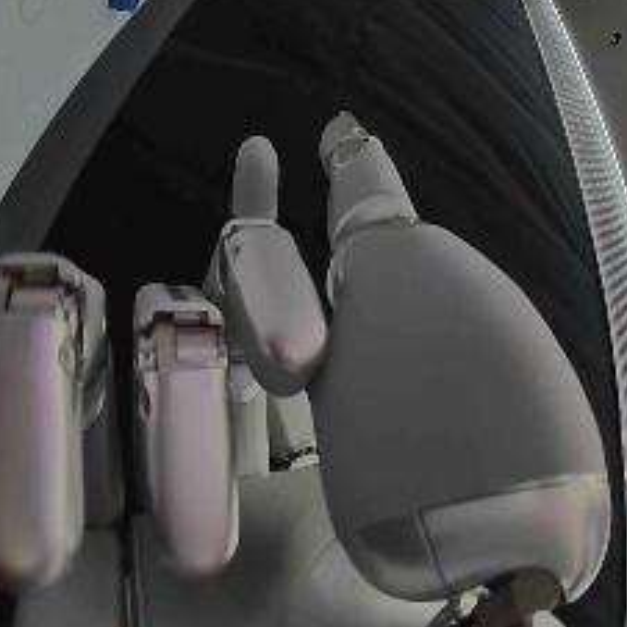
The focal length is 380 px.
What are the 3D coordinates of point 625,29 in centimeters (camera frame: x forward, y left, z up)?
(137.7, -176.8, 121.4)

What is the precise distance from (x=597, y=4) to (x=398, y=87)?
6.316 feet

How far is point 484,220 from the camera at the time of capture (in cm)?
100.4

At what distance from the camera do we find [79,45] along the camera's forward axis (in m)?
0.22

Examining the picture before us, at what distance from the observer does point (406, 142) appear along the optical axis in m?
0.95

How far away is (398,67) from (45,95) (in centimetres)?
109.4

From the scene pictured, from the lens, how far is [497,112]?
1.30m

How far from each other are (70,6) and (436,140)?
1028mm

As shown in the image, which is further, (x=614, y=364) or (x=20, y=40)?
(x=614, y=364)

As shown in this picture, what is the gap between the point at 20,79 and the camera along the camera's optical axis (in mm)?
169

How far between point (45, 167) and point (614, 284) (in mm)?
1723

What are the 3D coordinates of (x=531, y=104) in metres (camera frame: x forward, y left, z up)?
(1.521, -1.082, 0.801)

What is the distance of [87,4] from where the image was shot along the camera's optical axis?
201 millimetres

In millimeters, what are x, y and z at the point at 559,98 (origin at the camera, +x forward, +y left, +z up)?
(1766, -1473, 986)

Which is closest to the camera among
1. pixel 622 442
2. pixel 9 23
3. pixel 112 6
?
pixel 9 23

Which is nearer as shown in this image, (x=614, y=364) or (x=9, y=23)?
(x=9, y=23)

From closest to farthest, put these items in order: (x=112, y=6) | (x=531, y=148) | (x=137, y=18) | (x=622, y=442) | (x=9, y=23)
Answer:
(x=9, y=23) < (x=112, y=6) < (x=137, y=18) < (x=622, y=442) < (x=531, y=148)

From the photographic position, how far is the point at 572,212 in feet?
4.44

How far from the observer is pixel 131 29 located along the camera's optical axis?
300 mm

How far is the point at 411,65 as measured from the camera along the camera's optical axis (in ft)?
3.62

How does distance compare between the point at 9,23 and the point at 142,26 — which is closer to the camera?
the point at 9,23

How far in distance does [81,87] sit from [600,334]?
1.58 meters

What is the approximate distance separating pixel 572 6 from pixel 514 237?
6.591ft
